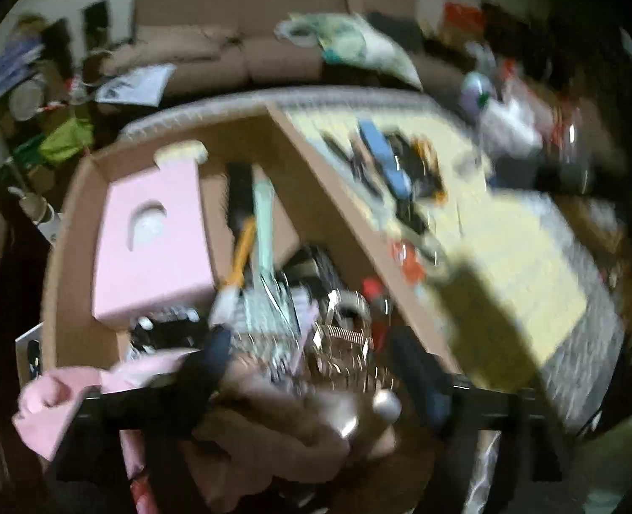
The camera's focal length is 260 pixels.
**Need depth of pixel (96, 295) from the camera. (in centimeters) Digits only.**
16.0

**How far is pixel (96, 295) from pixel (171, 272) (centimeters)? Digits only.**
7.7

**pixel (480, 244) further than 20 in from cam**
Nope

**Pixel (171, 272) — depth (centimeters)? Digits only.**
18.3

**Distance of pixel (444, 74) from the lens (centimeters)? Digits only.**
103.1

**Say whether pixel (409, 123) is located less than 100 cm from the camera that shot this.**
Yep

